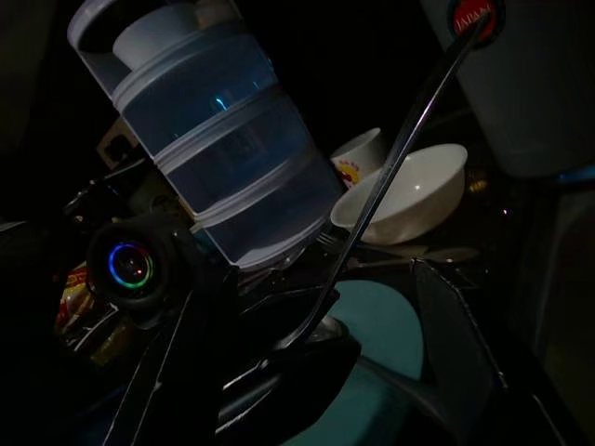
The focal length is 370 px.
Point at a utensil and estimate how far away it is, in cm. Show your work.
Position in the image: (360, 157)
Opposite edges: (339, 171), (384, 141)
Size in pixels = √((384 - 339)² + (171 - 141)²) = 54 px
Real size ≈ 7.6 cm
Depth = focal length · real size / size in pixels = 370 · 7.6 / 54 = 52.1 cm
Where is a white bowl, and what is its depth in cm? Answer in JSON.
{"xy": [437, 194], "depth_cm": 34.6}
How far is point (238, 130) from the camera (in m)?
0.519
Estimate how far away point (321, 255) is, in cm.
47.6
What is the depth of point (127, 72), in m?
0.508
